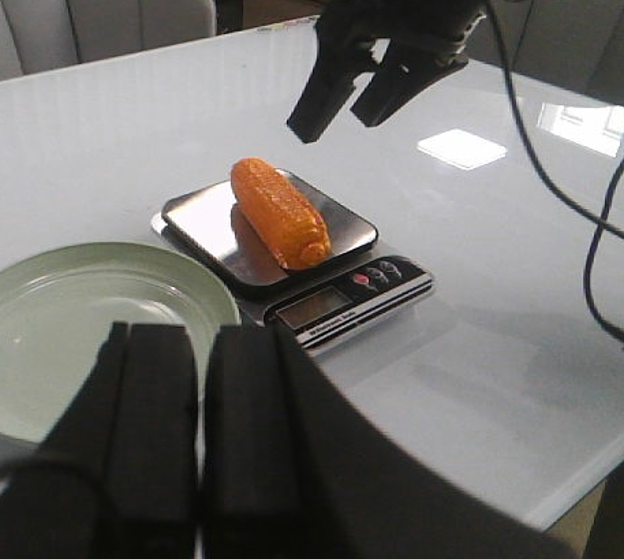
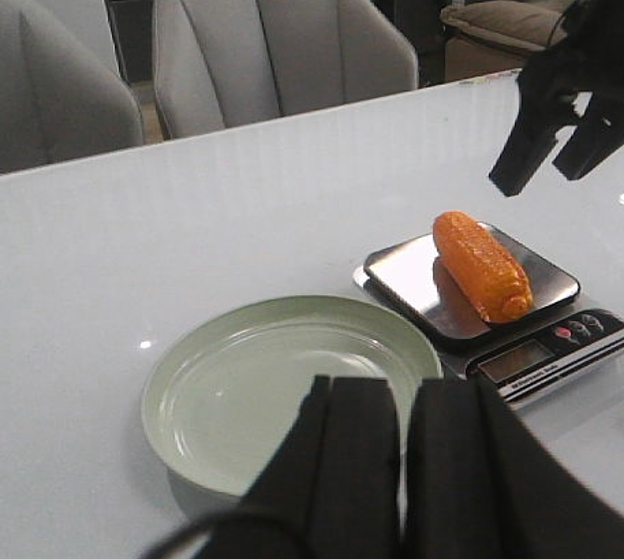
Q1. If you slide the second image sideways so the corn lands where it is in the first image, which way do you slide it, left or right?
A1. Left.

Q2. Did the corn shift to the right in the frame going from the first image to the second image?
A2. Yes.

